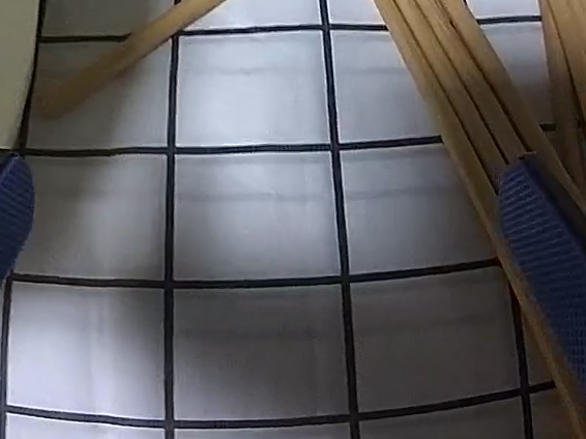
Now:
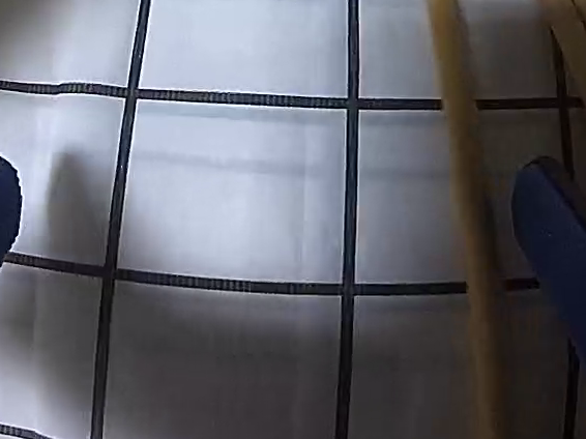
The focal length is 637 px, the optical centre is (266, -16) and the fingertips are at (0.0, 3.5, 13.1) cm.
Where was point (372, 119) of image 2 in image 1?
[363, 289]
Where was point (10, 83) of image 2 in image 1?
[62, 278]
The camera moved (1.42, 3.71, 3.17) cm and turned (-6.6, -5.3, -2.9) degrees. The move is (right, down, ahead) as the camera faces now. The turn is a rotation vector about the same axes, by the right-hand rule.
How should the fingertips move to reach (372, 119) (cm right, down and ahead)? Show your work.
Match in image 1: (363, 289)
Lens distortion: too large to triangulate
Depth ~ 13.0 cm
Right of the camera = (x - centre x) * depth / focal length = (372 - 266) * 13.0 / 637 = 2.2 cm
Down from the camera = (y - centre y) * depth / focal length = (119 - (-16)) * 13.0 / 637 = 2.8 cm
From the fingertips = (right, down, depth) - fingertips = (2.2, 2.8, 13.0) - (0.0, 3.5, 13.1) = (2.2, -0.7, -0.1) cm
Between the fingers? maybe
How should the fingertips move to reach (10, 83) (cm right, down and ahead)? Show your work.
Match in image 1: (62, 278)
Lens distortion: too large to triangulate
Depth ~ 13.8 cm
Right of the camera ~ -5.9 cm
Down from the camera ~ 2.3 cm
From the fingertips = (right, down, depth) - fingertips = (-5.9, 2.3, 13.8) - (0.0, 3.5, 13.1) = (-5.9, -1.2, 0.7) cm
Between the fingers? no
